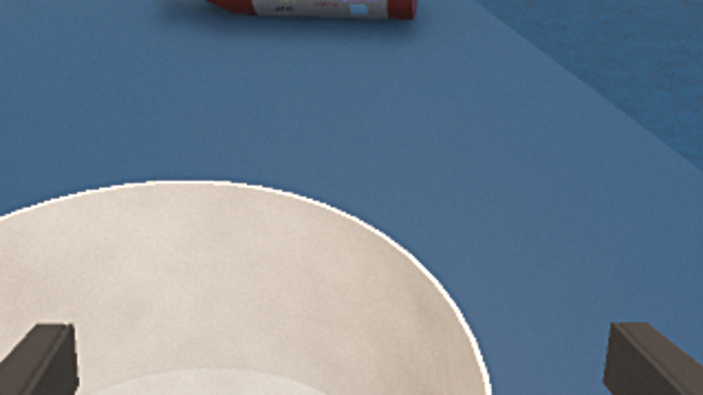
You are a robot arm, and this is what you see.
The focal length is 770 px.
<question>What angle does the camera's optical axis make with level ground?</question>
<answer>37 deg</answer>
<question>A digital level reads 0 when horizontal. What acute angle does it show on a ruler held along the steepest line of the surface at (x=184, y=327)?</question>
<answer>88 deg</answer>
